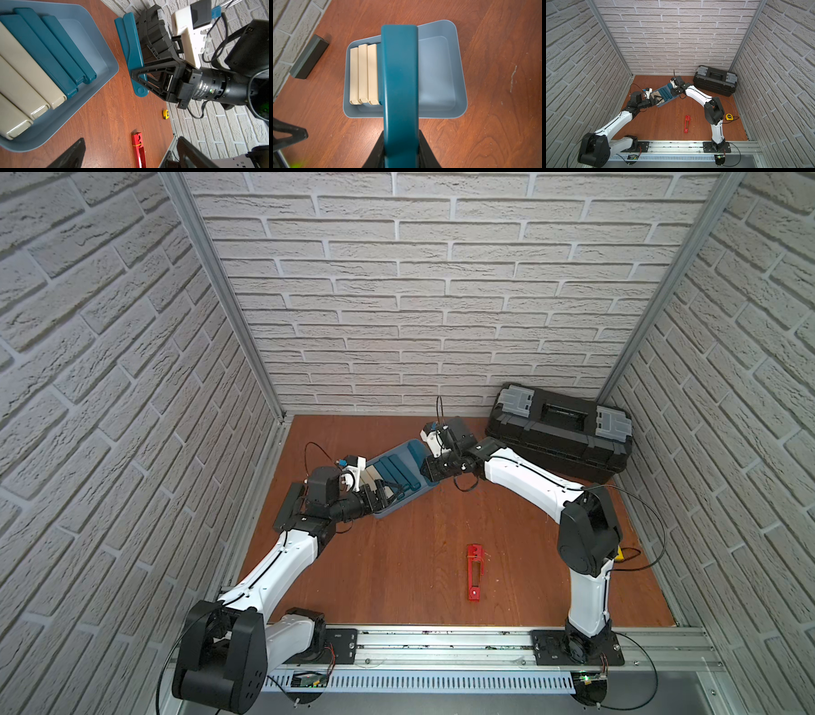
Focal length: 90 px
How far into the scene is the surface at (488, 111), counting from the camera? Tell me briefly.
The surface at (488, 111) sits about 19 cm away.
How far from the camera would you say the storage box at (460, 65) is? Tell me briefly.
Maybe 19 cm.
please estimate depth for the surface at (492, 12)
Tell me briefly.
Approximately 22 cm.
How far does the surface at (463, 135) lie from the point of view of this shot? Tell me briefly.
Somewhere near 20 cm.
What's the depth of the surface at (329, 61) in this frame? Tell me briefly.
Looks like 33 cm.
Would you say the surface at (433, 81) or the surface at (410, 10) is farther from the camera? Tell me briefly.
It would be the surface at (410, 10).
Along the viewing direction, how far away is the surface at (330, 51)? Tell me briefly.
Approximately 34 cm.
